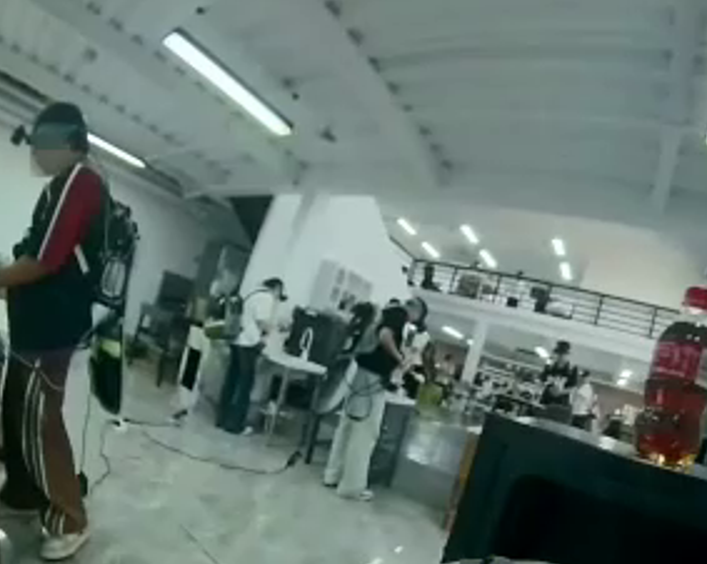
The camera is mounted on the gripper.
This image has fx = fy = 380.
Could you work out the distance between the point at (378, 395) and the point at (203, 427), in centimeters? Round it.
176 centimeters
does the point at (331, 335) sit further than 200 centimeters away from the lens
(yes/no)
yes
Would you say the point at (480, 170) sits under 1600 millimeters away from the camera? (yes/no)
no
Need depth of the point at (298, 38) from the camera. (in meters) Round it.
2.55 meters
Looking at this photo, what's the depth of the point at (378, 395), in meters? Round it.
2.64 meters
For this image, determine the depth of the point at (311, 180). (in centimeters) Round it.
443 centimeters
